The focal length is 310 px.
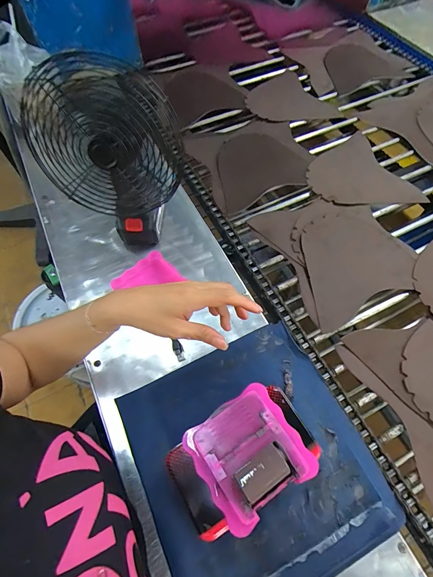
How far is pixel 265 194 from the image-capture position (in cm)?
68.6

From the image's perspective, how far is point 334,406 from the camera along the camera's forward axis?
18.24 inches

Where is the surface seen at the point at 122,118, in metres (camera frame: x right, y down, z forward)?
(-0.121, -0.218, 0.396)

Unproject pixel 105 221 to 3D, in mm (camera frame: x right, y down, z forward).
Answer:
(-226, -136, 628)

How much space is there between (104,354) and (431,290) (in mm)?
592

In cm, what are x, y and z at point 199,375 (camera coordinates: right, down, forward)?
(-2.6, 13.5, 47.6)

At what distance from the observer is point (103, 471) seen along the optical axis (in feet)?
0.94

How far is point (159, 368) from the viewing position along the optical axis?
0.50 m

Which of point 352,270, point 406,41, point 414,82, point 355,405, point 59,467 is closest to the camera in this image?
point 59,467

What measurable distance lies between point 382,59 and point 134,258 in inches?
38.36

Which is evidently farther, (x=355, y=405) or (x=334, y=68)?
(x=334, y=68)

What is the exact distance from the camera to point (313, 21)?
106.2 centimetres

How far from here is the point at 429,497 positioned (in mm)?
424

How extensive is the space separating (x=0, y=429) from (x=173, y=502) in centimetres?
26.2

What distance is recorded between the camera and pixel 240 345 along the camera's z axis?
19.52 inches

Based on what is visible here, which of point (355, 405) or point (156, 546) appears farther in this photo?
point (355, 405)

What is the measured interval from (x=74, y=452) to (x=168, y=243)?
39.8cm

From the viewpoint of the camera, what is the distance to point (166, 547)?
37.7 cm

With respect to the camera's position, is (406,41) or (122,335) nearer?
(122,335)

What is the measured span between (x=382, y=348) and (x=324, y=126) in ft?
1.92

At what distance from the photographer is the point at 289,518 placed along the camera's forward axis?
394mm

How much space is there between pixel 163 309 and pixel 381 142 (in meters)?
0.76

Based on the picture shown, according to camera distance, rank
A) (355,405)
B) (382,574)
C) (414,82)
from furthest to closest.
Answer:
(414,82), (355,405), (382,574)
